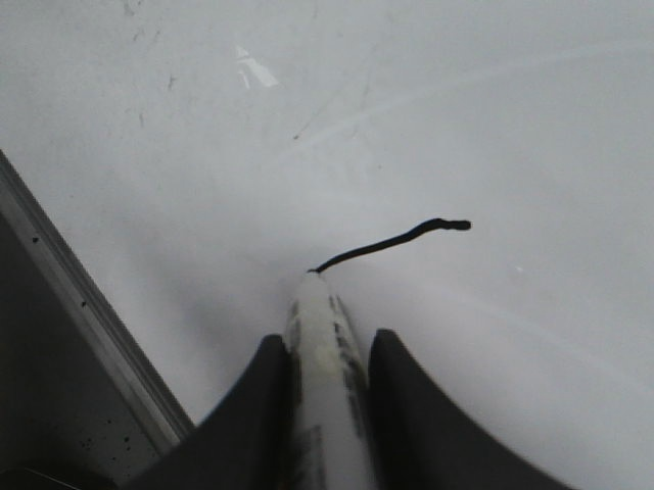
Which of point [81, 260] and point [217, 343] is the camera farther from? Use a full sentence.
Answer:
Of point [81, 260] and point [217, 343], the one sitting further away is point [81, 260].
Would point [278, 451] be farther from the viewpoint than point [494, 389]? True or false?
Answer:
False.
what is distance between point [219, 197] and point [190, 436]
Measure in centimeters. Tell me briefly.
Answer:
Straight-line distance, point [219, 197] to point [190, 436]: 12.9 cm.
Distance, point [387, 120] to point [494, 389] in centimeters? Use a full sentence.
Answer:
From point [387, 120] to point [494, 389] it is 9.1 cm.
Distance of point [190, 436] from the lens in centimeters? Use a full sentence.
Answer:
The z-distance from the camera to point [190, 436] is 7.4 cm.
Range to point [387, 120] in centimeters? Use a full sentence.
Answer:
The depth at point [387, 120] is 16.4 cm.
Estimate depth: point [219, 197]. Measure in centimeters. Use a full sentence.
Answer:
The camera sees point [219, 197] at a depth of 19.3 cm.
